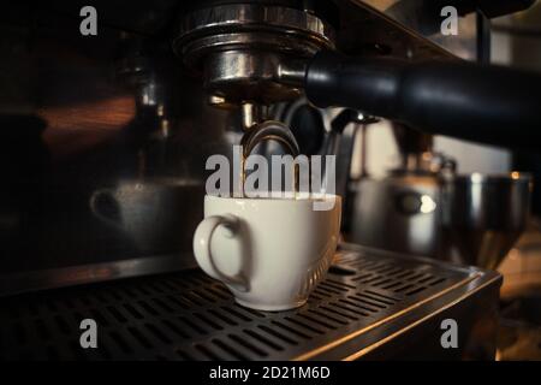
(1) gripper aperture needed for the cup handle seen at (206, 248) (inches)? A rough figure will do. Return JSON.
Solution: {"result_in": 1}
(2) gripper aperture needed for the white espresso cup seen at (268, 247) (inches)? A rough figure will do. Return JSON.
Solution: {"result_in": 3}
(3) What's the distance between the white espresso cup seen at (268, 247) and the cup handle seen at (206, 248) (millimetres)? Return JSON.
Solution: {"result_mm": 37}
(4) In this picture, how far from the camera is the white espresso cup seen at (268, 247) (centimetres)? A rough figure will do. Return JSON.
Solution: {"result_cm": 30}
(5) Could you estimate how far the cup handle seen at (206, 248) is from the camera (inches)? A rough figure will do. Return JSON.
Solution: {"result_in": 11}
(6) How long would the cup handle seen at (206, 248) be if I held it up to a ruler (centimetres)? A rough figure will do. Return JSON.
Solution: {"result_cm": 4}
